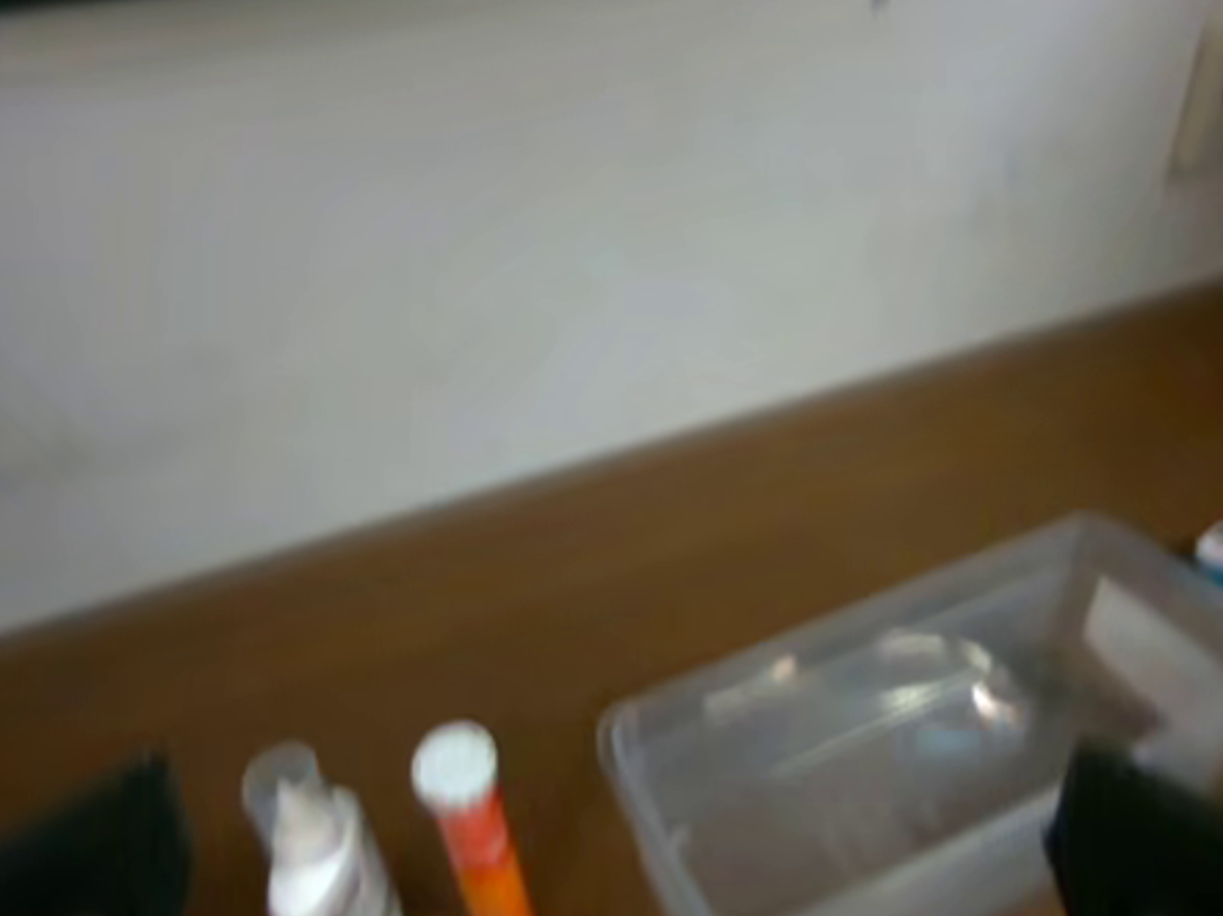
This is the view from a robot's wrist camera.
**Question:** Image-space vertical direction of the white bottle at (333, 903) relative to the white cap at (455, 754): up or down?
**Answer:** down

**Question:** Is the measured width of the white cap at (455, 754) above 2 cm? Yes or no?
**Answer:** Yes.

